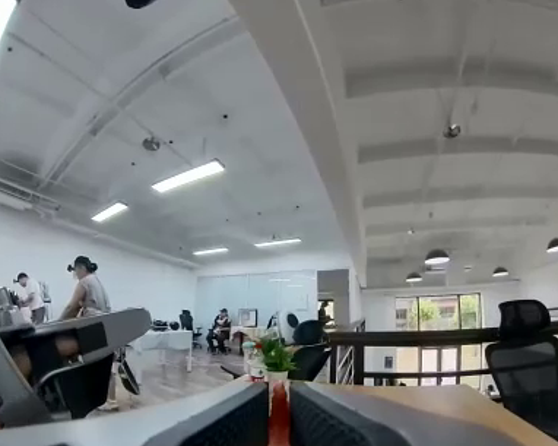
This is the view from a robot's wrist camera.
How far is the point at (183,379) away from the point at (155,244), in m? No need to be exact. Best guess: 4.15 metres.
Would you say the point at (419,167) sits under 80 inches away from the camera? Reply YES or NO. NO.
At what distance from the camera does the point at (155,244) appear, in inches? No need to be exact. The point at (155,244) sits about 235 inches away.
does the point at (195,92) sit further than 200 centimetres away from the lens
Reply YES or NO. YES.
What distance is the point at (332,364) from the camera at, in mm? About 1114 millimetres.
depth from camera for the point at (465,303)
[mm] It's about 5522 millimetres away.
